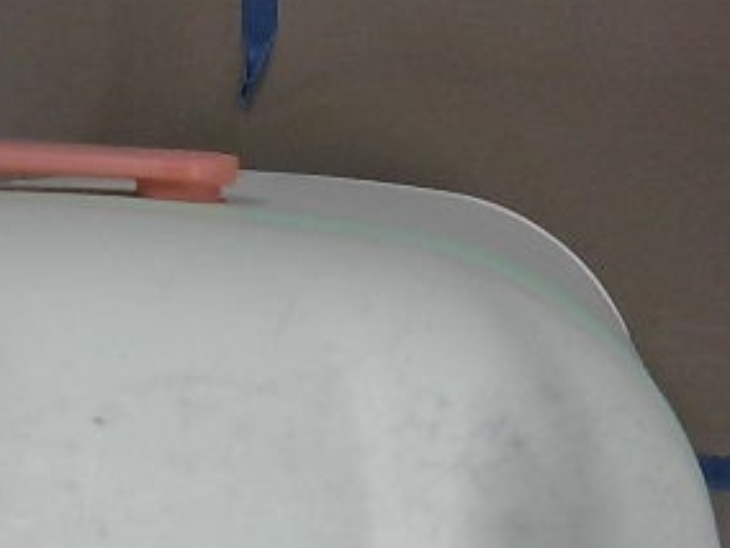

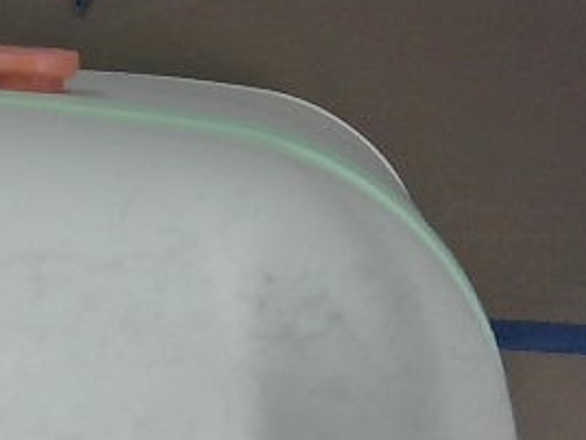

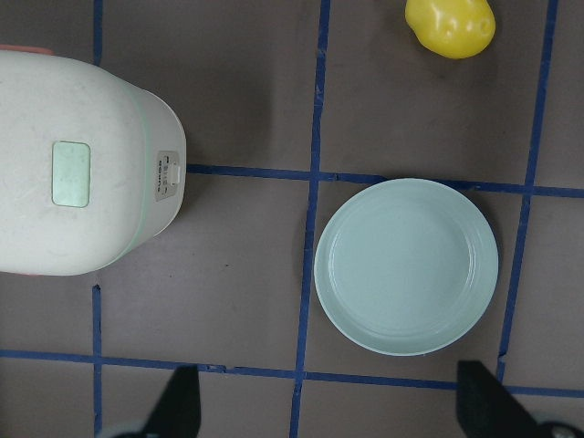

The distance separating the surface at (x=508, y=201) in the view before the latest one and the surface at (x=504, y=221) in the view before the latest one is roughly 0.006 metres.
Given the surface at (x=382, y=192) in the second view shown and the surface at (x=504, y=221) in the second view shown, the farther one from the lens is the surface at (x=504, y=221) in the second view shown.
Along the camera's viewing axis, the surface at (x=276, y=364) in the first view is 0.158 metres out.
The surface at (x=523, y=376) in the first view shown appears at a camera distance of 0.158 metres.
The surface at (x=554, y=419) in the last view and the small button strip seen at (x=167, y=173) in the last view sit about 0.539 metres from each other.
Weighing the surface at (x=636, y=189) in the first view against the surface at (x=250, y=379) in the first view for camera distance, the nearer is the surface at (x=250, y=379) in the first view.
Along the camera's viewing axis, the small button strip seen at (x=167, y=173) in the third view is 0.383 metres out.
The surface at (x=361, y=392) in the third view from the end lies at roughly 0.156 metres from the camera.
